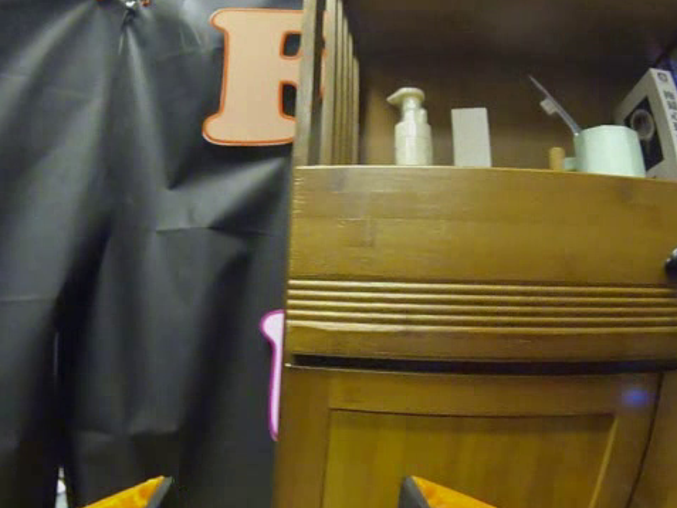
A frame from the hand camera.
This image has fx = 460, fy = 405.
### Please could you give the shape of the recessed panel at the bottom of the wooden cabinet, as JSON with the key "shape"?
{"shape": "rectangular"}

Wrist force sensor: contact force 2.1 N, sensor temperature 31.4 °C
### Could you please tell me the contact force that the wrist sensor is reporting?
2.1 N

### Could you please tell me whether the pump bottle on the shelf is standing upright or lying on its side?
Standing upright

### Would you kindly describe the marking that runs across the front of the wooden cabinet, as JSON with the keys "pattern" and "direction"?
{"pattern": "parallel grooves", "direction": "horizontal"}

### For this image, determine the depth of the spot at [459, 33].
roughly 25.3 in

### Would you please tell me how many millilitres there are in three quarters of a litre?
There are 750 millilitres in three quarters of a litre.

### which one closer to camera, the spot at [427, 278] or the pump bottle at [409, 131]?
the spot at [427, 278]

